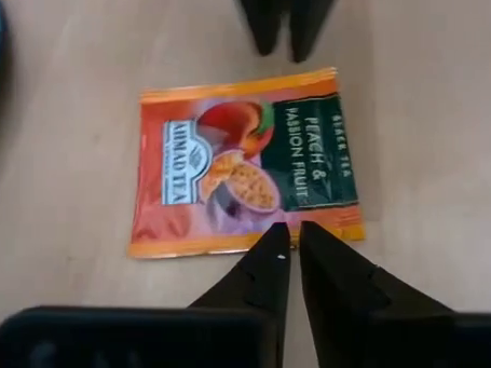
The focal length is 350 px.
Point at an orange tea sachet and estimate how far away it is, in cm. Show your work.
Pixel: (245, 166)
Opposite edges: (138, 174), (348, 153)
Span in pixels = sqrt((348 - 138)^2 + (174 - 153)^2) = 211 px
Real span ≈ 7.7 cm
Depth = focal length * real span / span in pixels = 350 * 7.7 / 211 = 12.8 cm
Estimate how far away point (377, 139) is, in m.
0.127
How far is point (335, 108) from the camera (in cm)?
13.3
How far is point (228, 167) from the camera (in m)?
0.127
